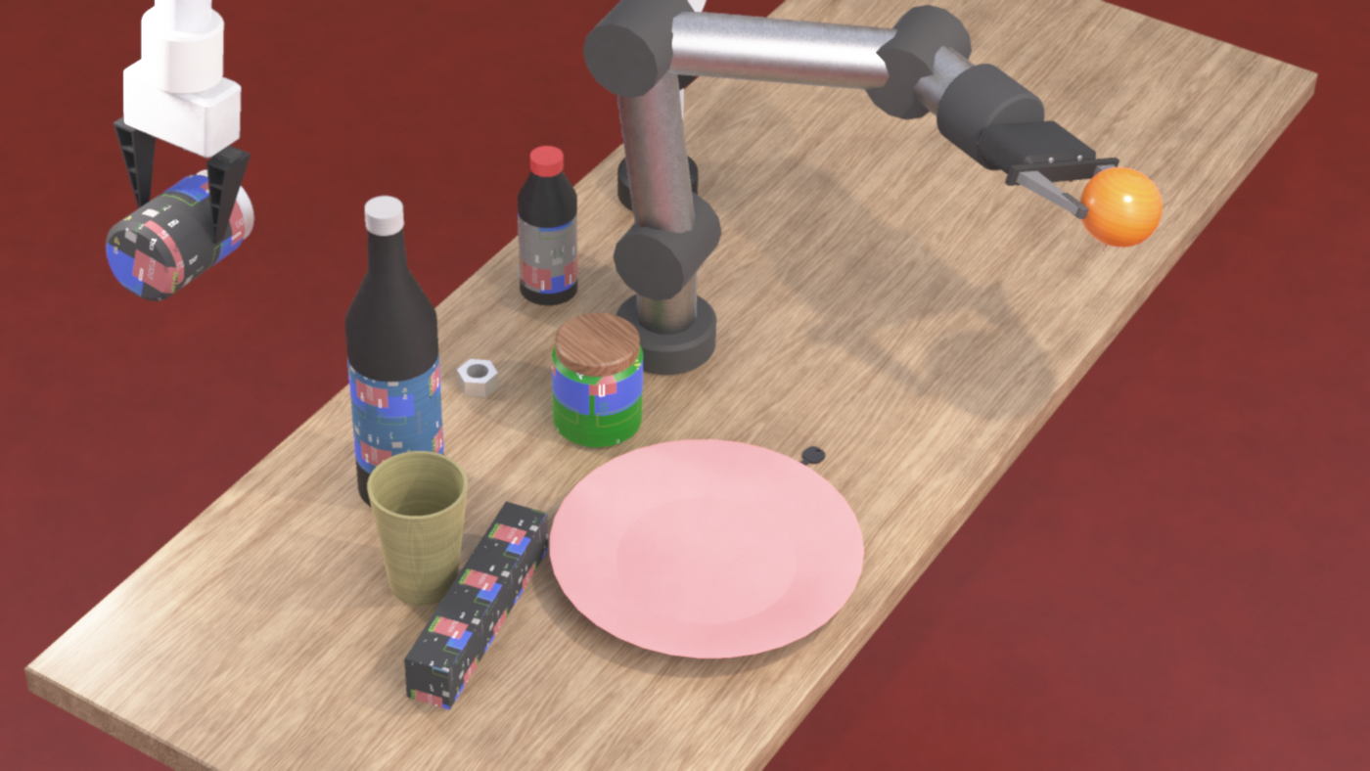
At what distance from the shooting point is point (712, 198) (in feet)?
8.779

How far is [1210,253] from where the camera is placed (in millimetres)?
3674

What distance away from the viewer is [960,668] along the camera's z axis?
3075 millimetres

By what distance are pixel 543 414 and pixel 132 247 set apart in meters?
0.392

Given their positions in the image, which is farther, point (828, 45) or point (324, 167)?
point (324, 167)

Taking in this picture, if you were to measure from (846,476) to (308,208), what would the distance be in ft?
5.012

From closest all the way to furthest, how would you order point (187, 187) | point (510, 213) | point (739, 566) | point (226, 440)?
point (739, 566) < point (187, 187) < point (226, 440) < point (510, 213)

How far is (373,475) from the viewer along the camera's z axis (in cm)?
219.5

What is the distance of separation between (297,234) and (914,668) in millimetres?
1117

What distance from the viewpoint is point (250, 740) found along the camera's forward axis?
2.122m

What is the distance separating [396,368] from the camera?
221.4 centimetres

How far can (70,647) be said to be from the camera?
2194 mm

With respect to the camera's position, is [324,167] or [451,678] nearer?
[451,678]

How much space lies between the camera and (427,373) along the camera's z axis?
2236mm

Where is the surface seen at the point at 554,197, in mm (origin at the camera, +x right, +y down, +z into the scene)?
(-119, -172, 2469)

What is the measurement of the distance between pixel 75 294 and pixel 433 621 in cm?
155.0

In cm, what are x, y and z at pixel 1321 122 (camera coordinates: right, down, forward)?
(92.4, -38.1, 391.7)
